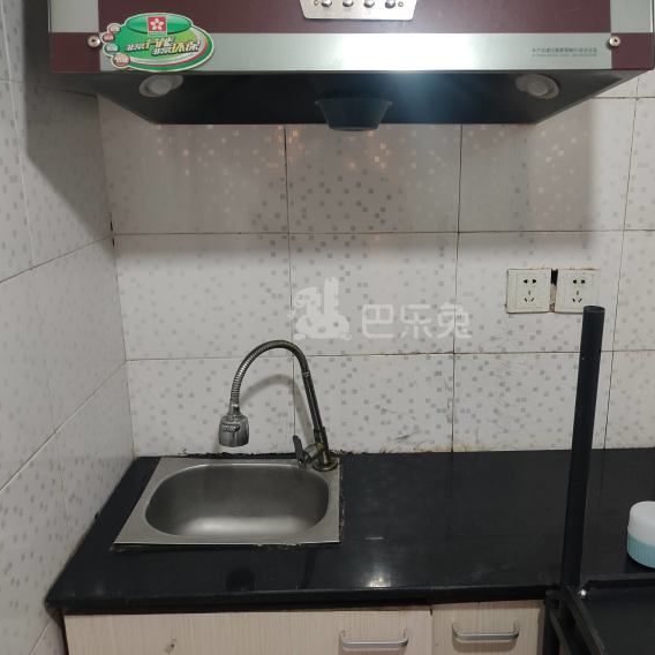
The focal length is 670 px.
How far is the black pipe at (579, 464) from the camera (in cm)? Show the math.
Edges: (595, 305), (569, 587)
Actual size ~ 36.7 cm
Apparent size = sqrt((595 - 569)**2 + (587 - 305)**2) = 283 px
Depth = focal length * actual size / apparent size = 670 * 36.7 / 283 = 86.9 cm
